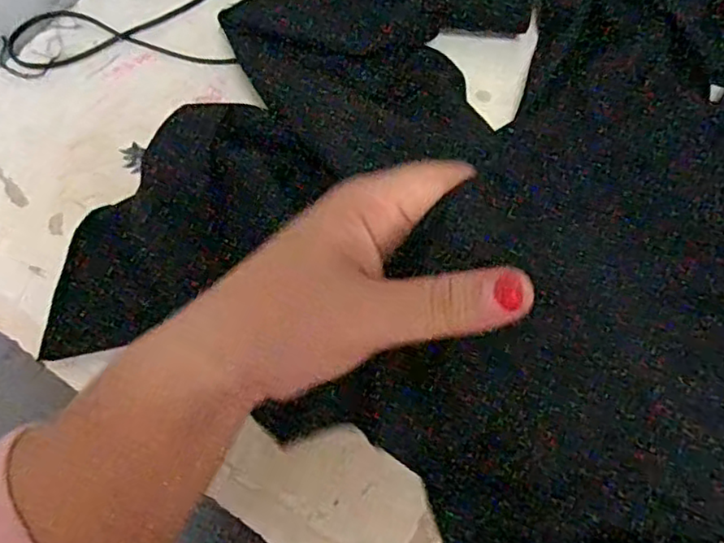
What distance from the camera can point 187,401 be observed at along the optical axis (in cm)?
23.8

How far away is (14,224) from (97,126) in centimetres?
8.3

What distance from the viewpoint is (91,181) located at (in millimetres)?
416

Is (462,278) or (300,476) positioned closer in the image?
(462,278)

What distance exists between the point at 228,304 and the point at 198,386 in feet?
0.101

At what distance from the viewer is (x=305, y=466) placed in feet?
1.128

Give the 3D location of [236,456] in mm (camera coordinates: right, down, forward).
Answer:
(-65, 92, 345)

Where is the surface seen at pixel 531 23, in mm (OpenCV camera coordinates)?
(121, -179, 442)

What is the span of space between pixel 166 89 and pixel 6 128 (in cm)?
10.7

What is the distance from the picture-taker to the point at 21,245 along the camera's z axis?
0.396 metres

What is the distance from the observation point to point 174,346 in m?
0.240

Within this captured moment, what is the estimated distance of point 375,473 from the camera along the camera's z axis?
34.2cm

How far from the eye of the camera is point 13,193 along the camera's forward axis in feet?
1.327

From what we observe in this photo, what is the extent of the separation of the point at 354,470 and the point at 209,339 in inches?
5.53

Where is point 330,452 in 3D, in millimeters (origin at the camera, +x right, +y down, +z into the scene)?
(-17, 91, 346)

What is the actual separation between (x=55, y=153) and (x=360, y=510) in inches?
11.52

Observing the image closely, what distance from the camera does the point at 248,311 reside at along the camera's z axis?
0.232 metres

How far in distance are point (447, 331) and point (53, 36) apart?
390 millimetres

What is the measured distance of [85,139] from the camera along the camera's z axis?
1.391 feet
